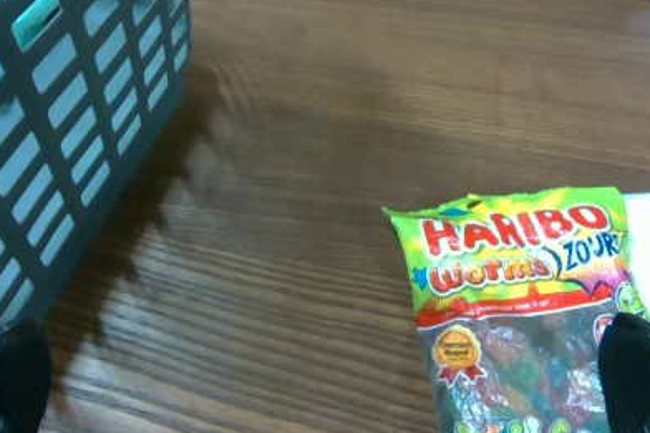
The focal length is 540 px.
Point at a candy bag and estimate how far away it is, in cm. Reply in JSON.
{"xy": [523, 289], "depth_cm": 28.2}
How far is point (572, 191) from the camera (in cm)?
31.9
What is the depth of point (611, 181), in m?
0.373
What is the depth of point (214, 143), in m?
0.379
